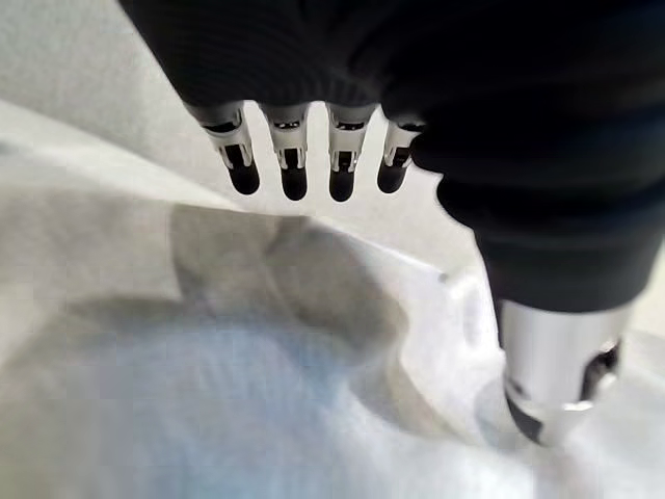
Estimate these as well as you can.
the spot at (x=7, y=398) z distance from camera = 4 in.
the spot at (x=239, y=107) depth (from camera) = 5 in.
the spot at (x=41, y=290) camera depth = 5 in.
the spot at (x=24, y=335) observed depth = 4 in.
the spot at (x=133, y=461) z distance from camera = 4 in.
